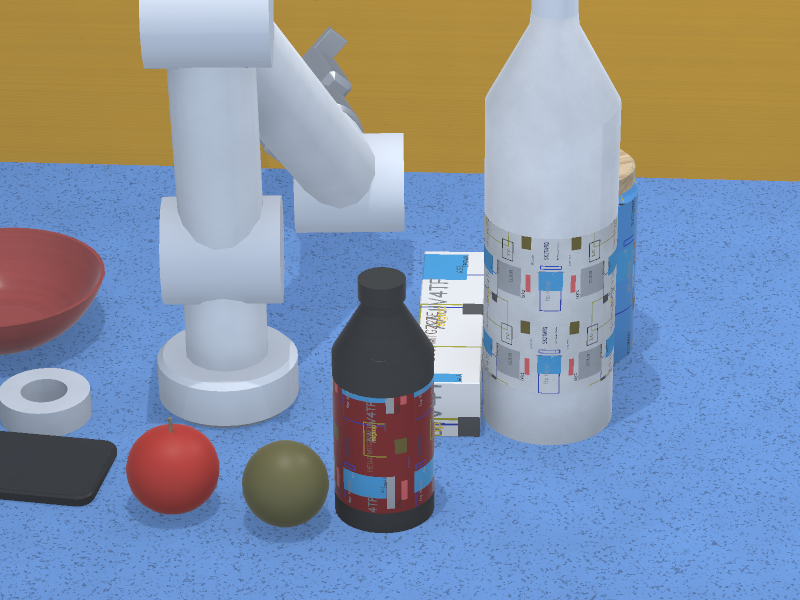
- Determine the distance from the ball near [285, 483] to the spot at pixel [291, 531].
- 4 centimeters.
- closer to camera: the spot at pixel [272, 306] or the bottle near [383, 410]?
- The bottle near [383, 410].
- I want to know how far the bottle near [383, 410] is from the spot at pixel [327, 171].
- 27 centimeters.
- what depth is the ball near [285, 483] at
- 174 centimeters.
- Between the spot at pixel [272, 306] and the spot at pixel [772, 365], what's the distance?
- 37 centimeters.
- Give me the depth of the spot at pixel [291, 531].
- 177 centimeters.
